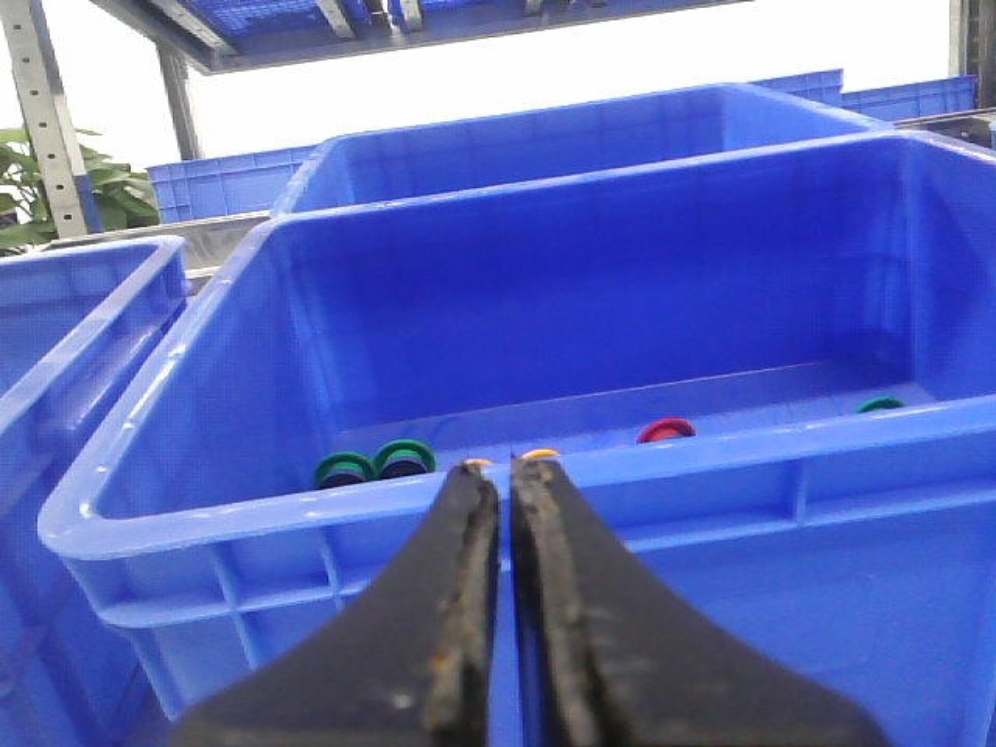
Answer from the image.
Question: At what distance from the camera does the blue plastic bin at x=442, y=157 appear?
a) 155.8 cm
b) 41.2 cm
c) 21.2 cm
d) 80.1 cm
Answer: d)

